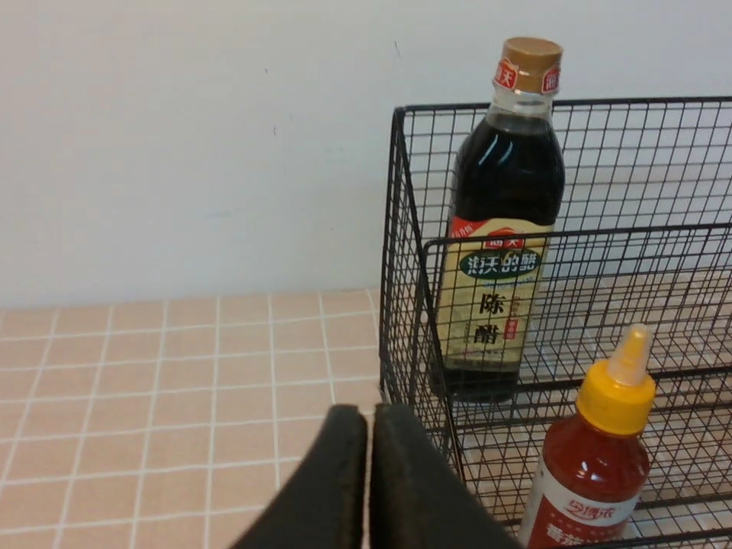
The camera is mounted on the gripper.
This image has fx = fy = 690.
Q: If I'm looking through this camera, how far away is the surface at (701, 297)? Reply in plain English.
A: The depth is 26.7 in.
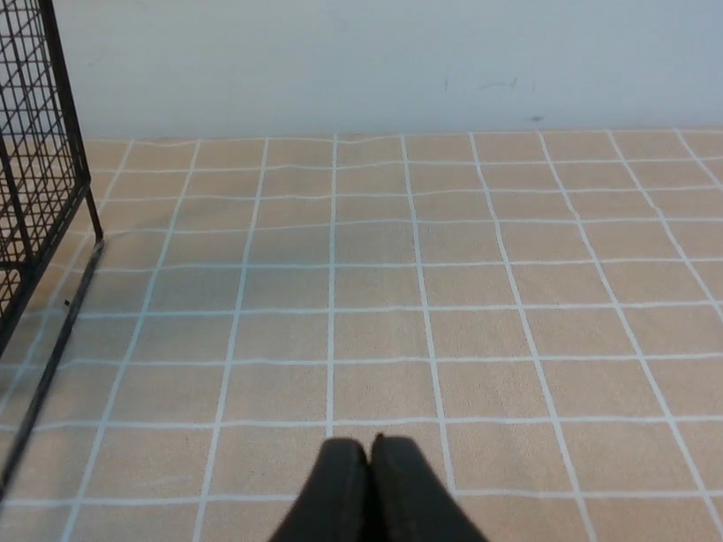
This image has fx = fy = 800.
Q: If I'm looking through this camera, how far away is the surface at (65, 27)? Reply in plain English.
A: The depth is 21.9 in.
